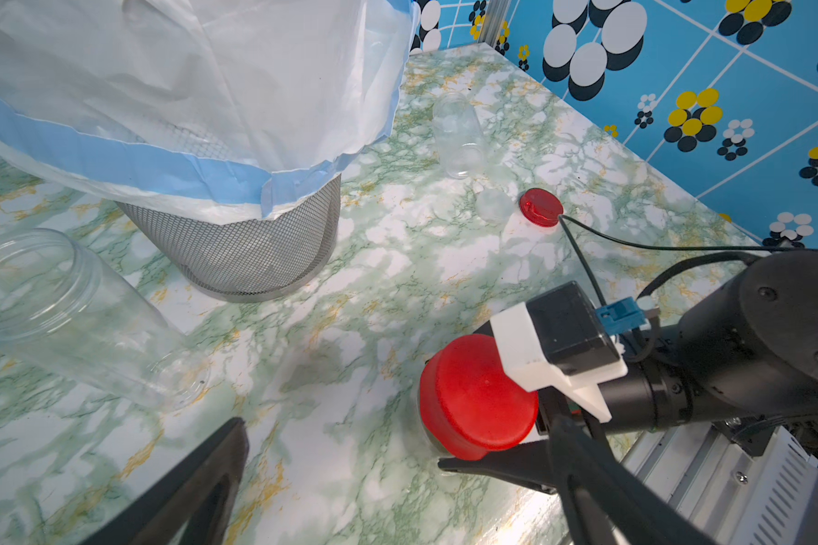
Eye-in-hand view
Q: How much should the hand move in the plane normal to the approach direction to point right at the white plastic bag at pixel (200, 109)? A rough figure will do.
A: 4 inches to the left and 3 inches up
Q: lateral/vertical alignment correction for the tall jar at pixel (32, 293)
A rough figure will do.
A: 7 inches to the left and 0 inches up
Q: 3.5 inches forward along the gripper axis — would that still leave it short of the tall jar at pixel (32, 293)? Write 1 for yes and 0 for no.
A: 0
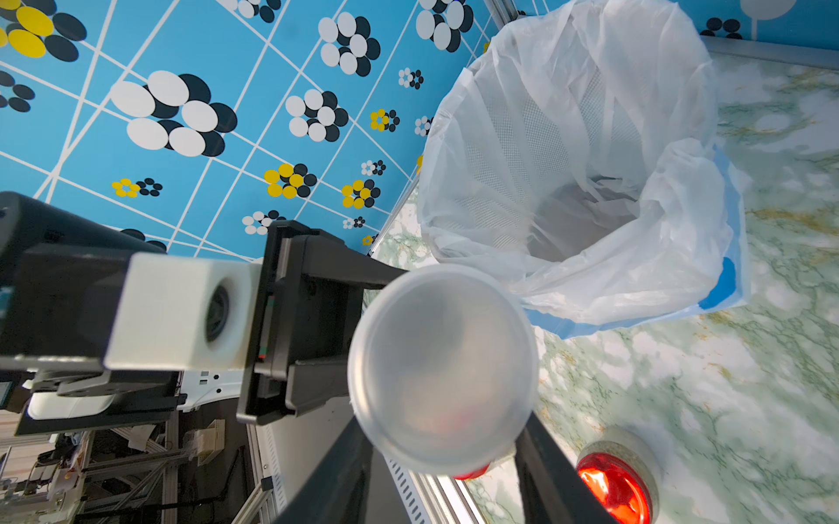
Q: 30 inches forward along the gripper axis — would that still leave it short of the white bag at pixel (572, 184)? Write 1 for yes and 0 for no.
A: 0
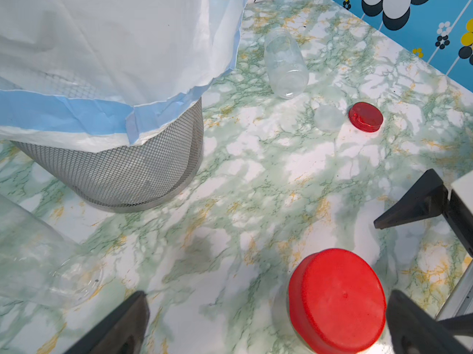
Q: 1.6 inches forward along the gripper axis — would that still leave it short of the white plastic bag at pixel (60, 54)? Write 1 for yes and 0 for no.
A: 1
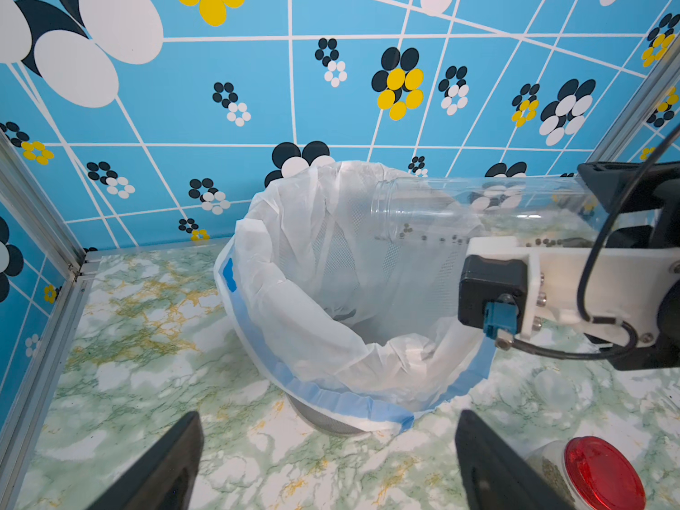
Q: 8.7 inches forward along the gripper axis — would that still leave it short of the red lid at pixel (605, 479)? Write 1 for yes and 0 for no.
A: 0
